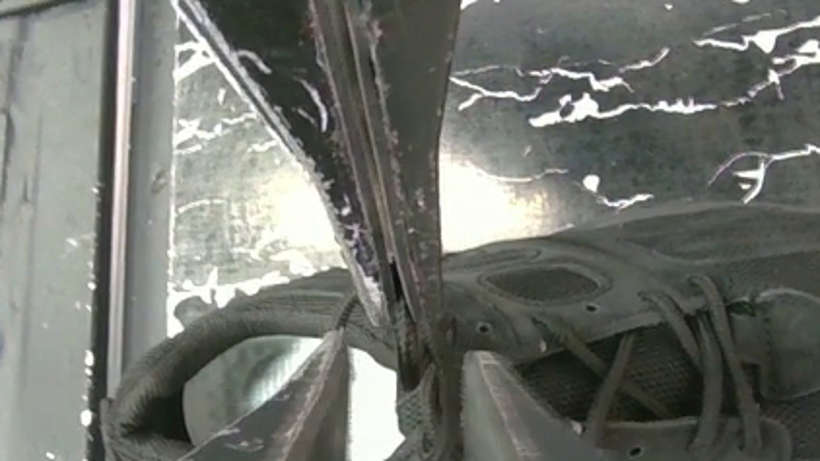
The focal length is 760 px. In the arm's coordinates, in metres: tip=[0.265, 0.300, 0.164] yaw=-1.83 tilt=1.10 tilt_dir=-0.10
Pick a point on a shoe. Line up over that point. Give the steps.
Shoe: at (717, 343)
Going straight down, the gripper lands at: (402, 368)
Offset right in the image ≈ 0.063 m
Offset up in the image ≈ 0.009 m
Image right, in the arm's axes = (cos(yaw), sin(yaw)) = (cos(-1.83), sin(-1.83)) = (-0.256, -0.967)
Image up, in the arm's axes = (-sin(yaw), cos(yaw)) = (0.967, -0.256)
Move = offset right × image right + offset up × image up = 0.063 × (-0.256, -0.967) + 0.009 × (0.967, -0.256) = (-0.007, -0.063) m
Target = tip + move = (0.265, 0.300) + (-0.007, -0.063) = (0.258, 0.237) m
Distance to move = √((-0.007)² + (-0.063)²) = 0.063 m
Already lined up (within 0.02 m)? 0.063 ≥ 0.02, so no
